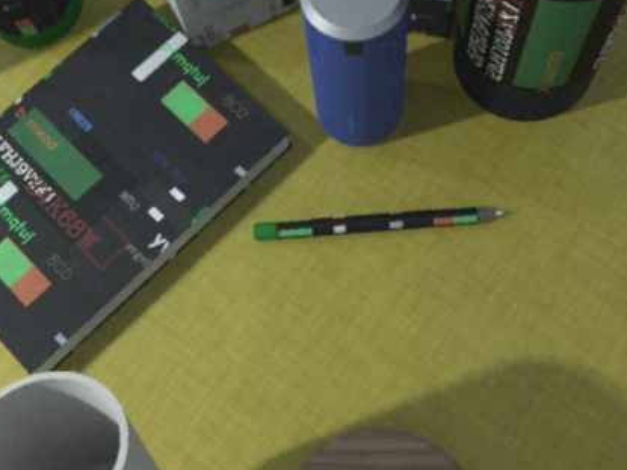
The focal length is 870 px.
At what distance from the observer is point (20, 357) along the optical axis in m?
0.49

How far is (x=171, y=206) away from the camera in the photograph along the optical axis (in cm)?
51.0

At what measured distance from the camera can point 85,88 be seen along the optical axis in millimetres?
537

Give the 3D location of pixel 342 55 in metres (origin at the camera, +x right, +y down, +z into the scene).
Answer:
(0.014, -0.088, 0.426)

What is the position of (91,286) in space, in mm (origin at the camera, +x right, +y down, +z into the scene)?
(-126, 29, 498)

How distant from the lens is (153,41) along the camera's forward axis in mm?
544

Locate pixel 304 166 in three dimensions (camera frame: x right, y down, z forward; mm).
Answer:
(-6, -42, 533)

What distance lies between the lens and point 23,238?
51.0 cm

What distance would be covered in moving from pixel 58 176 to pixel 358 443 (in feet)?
0.77

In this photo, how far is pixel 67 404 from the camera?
0.37 m

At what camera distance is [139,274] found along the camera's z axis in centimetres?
50.4

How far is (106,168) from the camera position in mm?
520

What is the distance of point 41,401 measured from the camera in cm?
35.9
